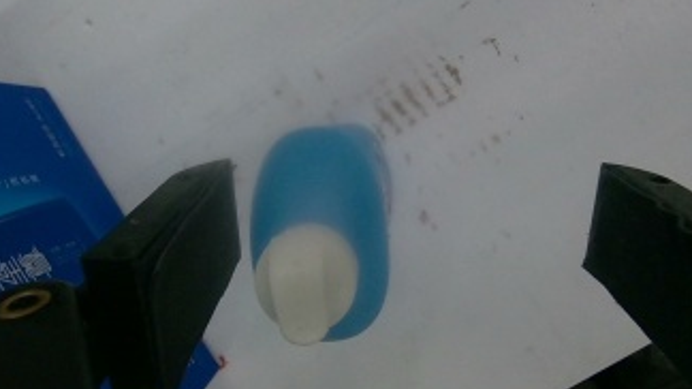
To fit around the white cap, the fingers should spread 3.2 cm.
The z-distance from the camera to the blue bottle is 15.5 cm.
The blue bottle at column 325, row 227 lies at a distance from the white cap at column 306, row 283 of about 2.3 cm.
